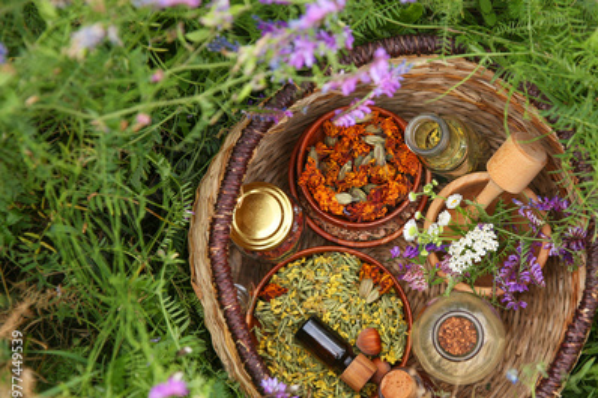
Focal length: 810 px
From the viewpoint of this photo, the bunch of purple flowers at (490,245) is 59.8 centimeters away.
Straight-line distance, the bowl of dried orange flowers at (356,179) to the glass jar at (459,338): 16.0 centimeters.
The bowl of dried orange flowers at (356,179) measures 11.9 centimeters across.
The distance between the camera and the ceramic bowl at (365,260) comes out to 67.6 centimeters.
